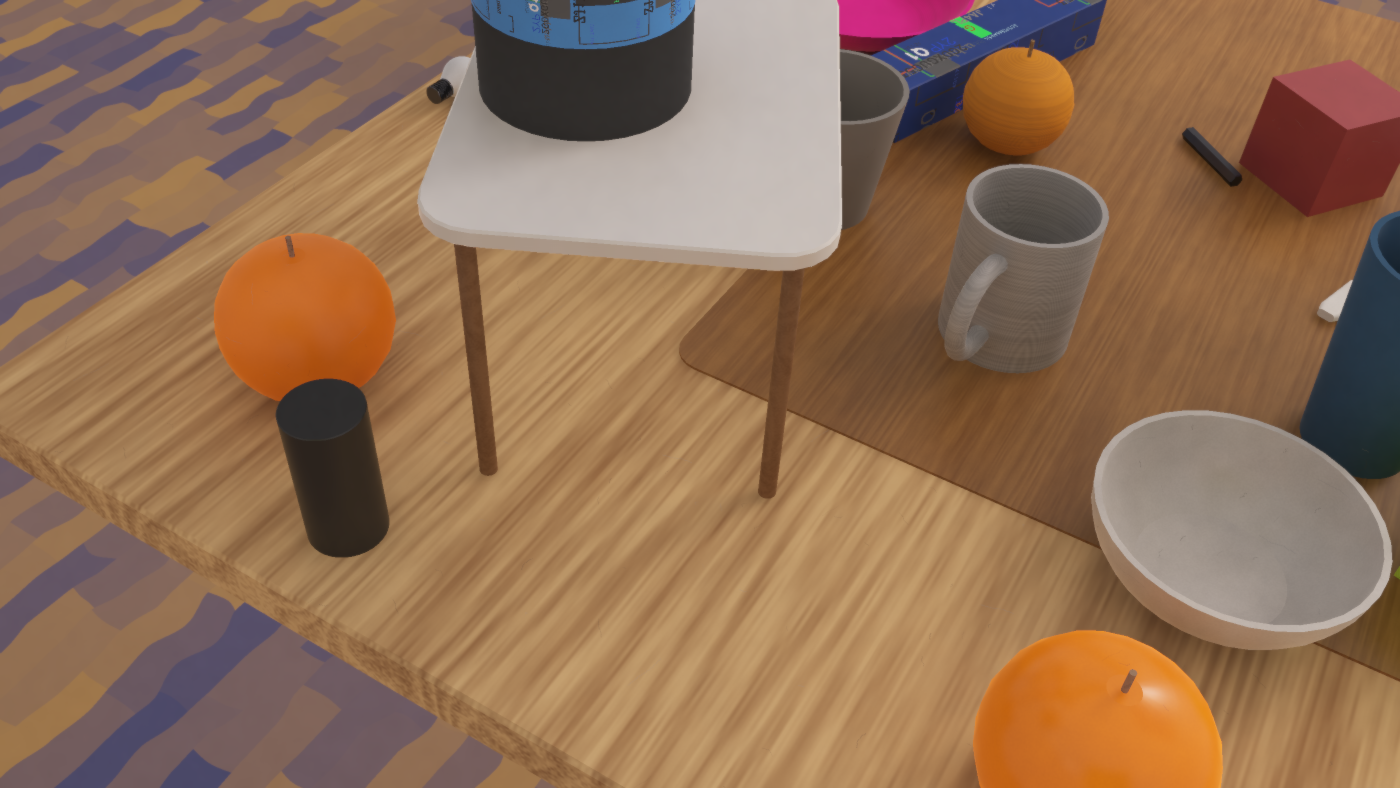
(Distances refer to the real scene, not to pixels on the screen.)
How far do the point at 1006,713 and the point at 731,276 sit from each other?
1.042ft

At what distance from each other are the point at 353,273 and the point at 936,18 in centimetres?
48.6

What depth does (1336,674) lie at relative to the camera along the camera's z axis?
1.701ft

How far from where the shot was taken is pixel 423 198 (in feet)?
1.538

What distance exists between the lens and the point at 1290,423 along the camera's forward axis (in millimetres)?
620

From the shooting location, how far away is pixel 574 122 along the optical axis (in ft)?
1.620

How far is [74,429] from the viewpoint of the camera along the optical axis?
0.585 meters

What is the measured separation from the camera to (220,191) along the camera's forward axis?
2074 millimetres

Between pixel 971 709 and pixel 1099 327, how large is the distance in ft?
0.821

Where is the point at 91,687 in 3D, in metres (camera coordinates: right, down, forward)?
(-0.671, 0.324, 1.412)

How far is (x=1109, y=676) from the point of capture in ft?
1.386

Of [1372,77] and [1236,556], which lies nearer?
[1236,556]

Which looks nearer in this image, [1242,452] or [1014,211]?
[1242,452]

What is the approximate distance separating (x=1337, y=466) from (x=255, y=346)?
465 mm

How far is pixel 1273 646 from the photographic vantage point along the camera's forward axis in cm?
49.0

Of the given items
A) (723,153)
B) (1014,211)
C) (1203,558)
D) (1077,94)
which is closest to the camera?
(723,153)

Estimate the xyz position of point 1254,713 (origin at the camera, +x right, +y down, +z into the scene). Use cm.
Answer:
(21.8, 12.6, 50.3)
